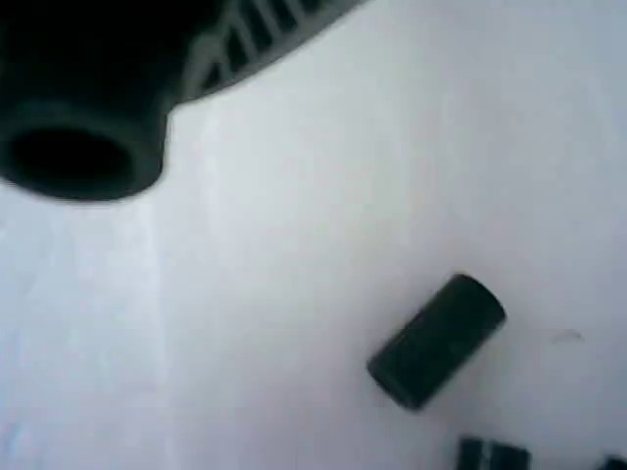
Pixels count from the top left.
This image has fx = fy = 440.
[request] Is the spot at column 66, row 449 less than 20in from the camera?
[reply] Yes.
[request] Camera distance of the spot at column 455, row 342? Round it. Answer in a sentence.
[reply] Measured from the camera, the spot at column 455, row 342 is 10in away.
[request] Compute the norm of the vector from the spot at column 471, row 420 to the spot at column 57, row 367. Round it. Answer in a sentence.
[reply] Going straight from the spot at column 471, row 420 to the spot at column 57, row 367 covers 10in.
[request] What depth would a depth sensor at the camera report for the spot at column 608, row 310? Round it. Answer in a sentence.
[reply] The distance between the lens and the spot at column 608, row 310 is 10in.
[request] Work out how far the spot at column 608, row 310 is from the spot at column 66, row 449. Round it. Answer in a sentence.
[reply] The estimated distance from the spot at column 66, row 449 to the spot at column 608, row 310 is 13in.
